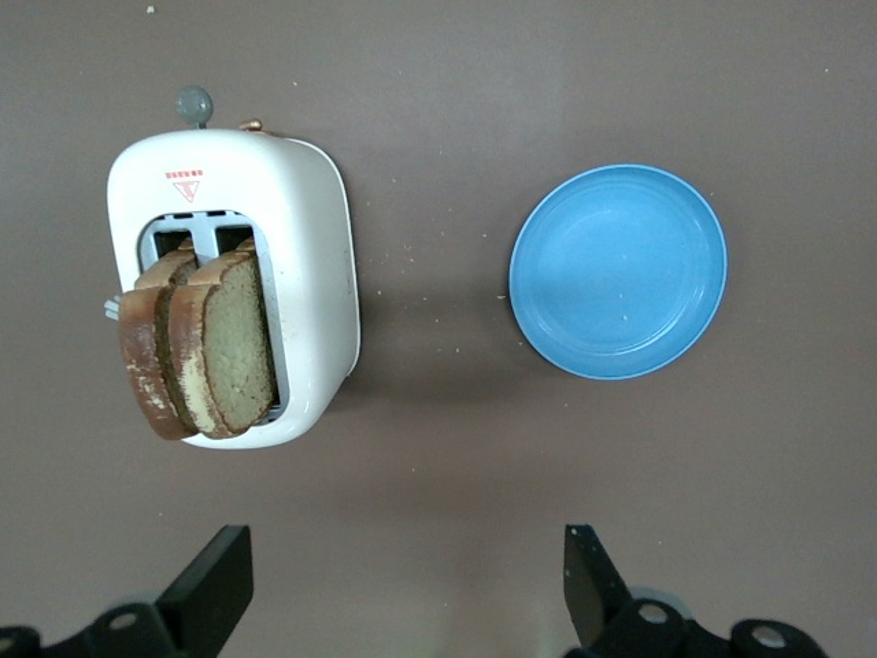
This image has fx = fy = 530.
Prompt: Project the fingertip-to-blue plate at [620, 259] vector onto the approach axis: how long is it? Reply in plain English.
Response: Along where the gripper points, the separation between its tips and the blue plate at [620, 259] is 0.344 m.

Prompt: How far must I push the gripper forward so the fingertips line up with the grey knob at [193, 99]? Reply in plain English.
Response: Counting only the direction the gripper points, the grey knob at [193, 99] is ahead of the jaw tips by 0.189 m.

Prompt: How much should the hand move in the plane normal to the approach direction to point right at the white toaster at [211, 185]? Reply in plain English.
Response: Lining up the fingers on the white toaster at [211, 185] means moving them 0.136 m left and 0.141 m up.

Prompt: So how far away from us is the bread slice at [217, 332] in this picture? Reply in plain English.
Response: The camera is separated from the bread slice at [217, 332] by 0.303 m.

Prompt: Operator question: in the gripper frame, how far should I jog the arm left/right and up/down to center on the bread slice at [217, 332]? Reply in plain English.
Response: To center the bread slice at [217, 332] on the tool axis, the gripper moves 0.119 m left and 0.051 m up.

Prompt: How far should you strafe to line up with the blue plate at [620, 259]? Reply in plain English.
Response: The sideways correction needed to align the end effector with the blue plate at [620, 259] is 0.176 m right.

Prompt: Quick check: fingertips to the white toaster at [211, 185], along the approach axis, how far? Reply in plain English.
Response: Looking down the gripper's axis, the fingertips are behind the white toaster at [211, 185] by 0.182 m.

